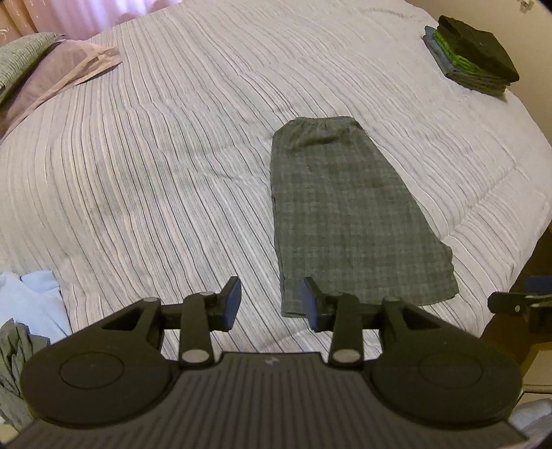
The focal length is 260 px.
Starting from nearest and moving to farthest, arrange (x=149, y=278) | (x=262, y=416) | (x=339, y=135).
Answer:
(x=262, y=416), (x=149, y=278), (x=339, y=135)

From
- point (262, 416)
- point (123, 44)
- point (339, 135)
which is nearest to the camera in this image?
point (262, 416)

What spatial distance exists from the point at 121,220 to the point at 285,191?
273 millimetres

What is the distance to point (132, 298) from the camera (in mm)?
340

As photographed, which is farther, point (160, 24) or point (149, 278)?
point (160, 24)

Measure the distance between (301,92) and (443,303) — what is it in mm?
508

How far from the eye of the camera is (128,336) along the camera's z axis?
6.2 centimetres

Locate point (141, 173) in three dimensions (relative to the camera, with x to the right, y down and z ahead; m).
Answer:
(-0.218, -0.073, 0.387)

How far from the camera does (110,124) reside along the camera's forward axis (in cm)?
40.1

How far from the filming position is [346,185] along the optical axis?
422 millimetres

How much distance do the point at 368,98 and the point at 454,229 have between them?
1.150 ft

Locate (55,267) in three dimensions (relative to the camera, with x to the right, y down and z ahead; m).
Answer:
(-0.409, 0.094, 0.349)

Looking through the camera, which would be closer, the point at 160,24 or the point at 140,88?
the point at 140,88

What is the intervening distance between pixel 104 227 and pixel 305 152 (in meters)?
0.371

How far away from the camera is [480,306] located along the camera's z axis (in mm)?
320

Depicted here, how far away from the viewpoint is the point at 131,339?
61mm

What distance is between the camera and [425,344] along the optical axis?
57mm

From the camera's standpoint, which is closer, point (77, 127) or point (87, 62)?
point (77, 127)

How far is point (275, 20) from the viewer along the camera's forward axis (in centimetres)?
69.4

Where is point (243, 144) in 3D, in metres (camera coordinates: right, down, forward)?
(-0.053, -0.135, 0.462)

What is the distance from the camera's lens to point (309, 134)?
1.536ft

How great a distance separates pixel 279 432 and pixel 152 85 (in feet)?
2.289

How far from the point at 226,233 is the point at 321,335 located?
0.202m
